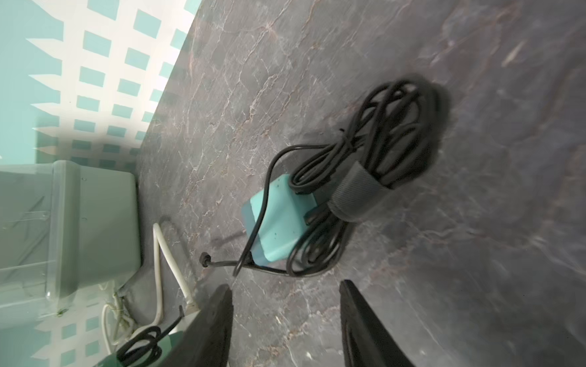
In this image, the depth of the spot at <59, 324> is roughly 60.8 cm.
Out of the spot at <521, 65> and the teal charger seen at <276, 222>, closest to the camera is the spot at <521, 65>.
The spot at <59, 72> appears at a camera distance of 32.5 cm.
